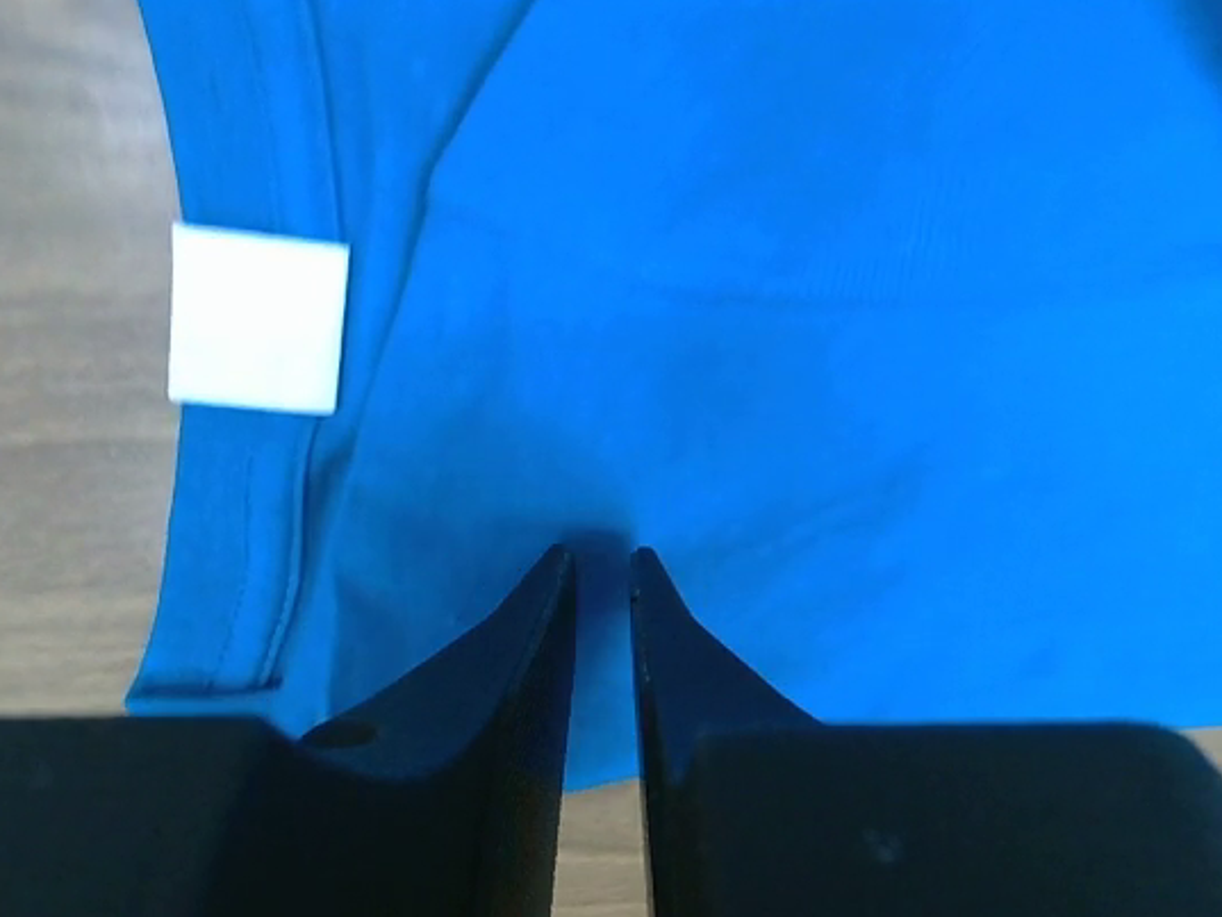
[request] To reach the blue cloth seen at (886, 262) from the image centre, should the gripper move away from or towards the image's left edge?
[reply] Away from.
[request] A hand reaching in from which edge of the photo is more likely to knock the tag seen at (258, 301), right or left?
[reply] Left.
